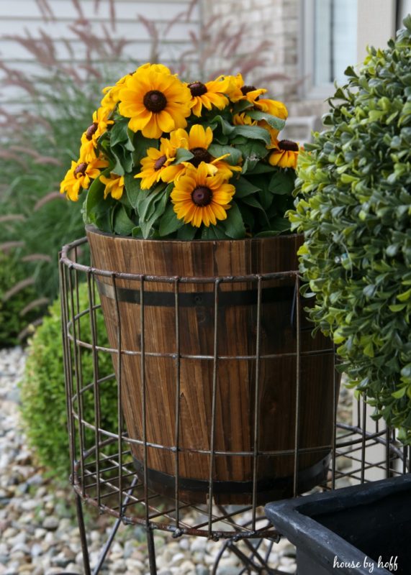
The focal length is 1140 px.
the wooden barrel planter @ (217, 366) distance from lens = 52 inches.
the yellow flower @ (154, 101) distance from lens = 53 inches.
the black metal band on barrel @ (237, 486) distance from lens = 55 inches.
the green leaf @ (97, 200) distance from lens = 55 inches.
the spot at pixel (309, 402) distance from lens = 55 inches.
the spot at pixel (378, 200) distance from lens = 44 inches.
